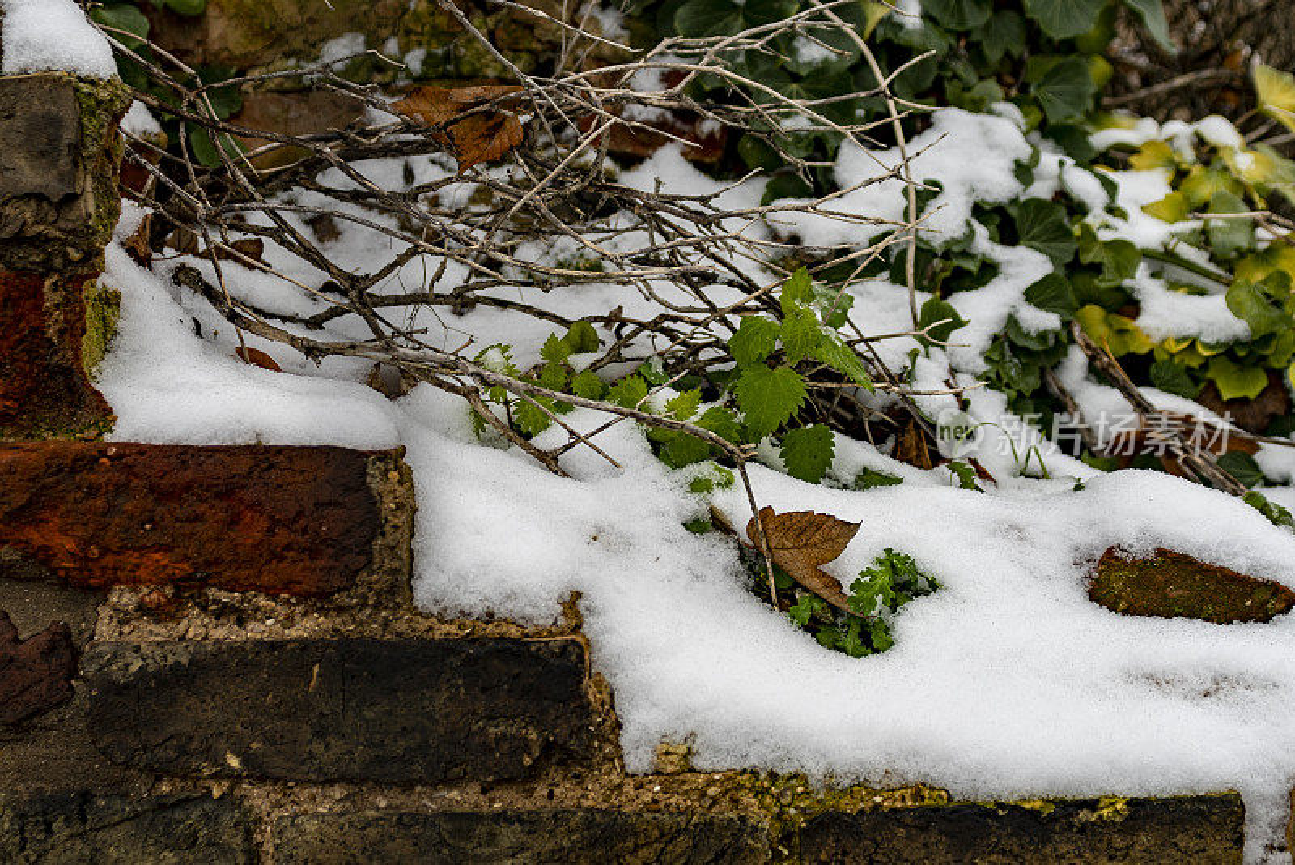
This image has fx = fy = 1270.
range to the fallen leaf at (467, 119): 0.655 metres
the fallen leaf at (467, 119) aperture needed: 0.044 metres
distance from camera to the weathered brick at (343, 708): 0.565 metres
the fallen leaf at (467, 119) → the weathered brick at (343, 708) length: 0.302 metres
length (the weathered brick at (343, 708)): 0.223 metres
